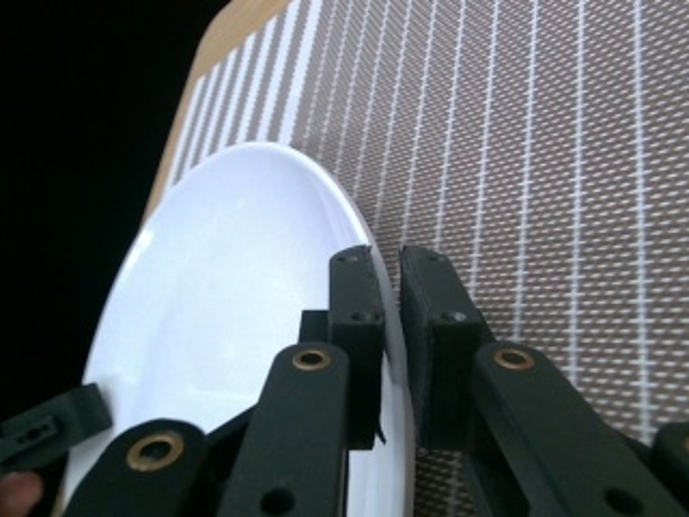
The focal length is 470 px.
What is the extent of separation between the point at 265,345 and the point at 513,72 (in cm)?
12.7

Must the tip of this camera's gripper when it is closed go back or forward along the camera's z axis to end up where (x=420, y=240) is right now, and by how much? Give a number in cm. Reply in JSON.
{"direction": "forward", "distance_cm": 2.2}

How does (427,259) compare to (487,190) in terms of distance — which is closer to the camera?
(427,259)

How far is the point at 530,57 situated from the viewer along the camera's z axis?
12.7 cm

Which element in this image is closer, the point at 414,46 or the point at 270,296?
the point at 414,46

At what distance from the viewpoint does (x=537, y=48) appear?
12.6 cm

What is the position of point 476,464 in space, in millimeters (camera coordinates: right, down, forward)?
(20, 31, 70)

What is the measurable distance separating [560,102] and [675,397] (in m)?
0.07

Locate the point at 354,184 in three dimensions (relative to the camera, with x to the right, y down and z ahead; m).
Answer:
(0.003, -0.026, 0.166)

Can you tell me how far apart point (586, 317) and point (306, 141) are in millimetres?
138

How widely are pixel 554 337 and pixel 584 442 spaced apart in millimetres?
49

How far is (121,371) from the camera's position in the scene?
0.23 metres

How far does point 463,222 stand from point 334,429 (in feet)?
0.27

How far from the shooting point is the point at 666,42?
10.1 cm

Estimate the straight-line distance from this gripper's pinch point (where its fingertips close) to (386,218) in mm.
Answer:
40

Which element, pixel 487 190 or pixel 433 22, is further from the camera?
pixel 433 22

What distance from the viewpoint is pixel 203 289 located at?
0.22m

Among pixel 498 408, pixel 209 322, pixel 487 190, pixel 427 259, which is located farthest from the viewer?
pixel 209 322

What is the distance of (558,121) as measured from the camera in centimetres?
11.4

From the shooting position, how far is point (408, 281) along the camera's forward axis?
0.09 metres

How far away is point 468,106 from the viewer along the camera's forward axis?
0.452 feet

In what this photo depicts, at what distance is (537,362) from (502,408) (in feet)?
0.04

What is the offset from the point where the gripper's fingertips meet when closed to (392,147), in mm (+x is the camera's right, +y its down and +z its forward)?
(7, -44, 44)

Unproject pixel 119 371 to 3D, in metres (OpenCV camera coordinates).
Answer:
(-0.113, 0.057, 0.235)

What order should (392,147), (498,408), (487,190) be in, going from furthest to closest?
(392,147), (487,190), (498,408)

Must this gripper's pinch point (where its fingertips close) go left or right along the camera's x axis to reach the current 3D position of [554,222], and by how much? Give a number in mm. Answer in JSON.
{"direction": "right", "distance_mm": 38}

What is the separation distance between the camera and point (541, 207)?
0.11m
